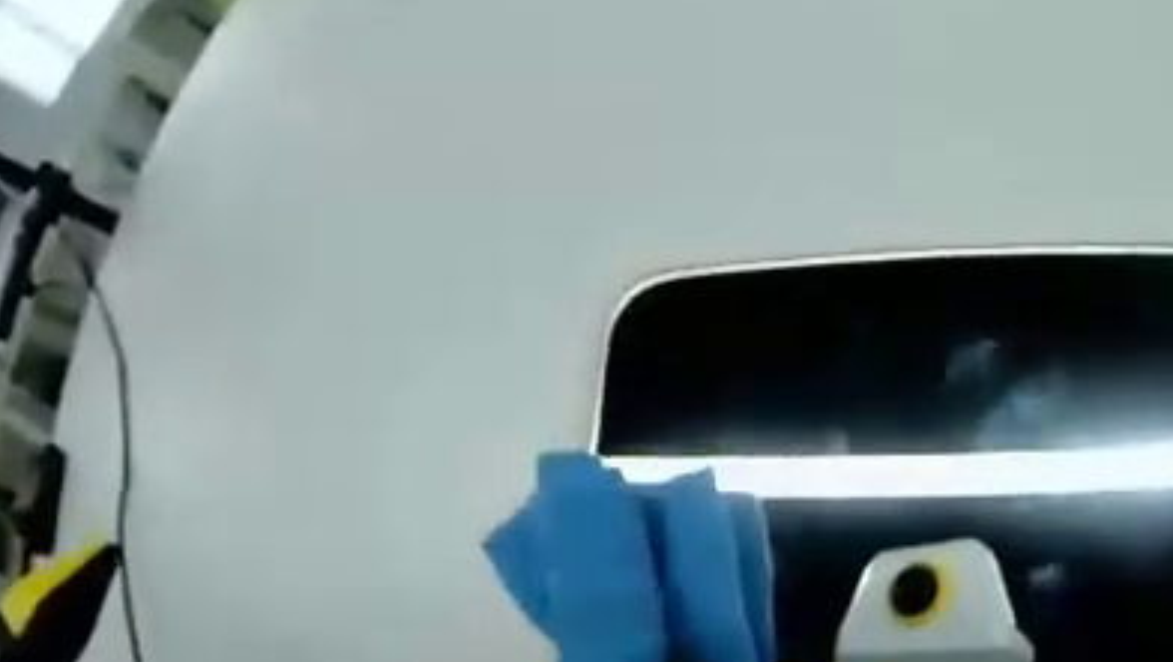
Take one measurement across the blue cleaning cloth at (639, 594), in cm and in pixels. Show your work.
Physical span ≈ 5.2 cm
Edges: (511, 599), (769, 589)
Span in pixels = √((769 − 511)² + (599 − 589)²) = 258 px
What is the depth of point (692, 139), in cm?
17.5
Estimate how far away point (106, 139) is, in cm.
317.5
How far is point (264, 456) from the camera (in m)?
0.234
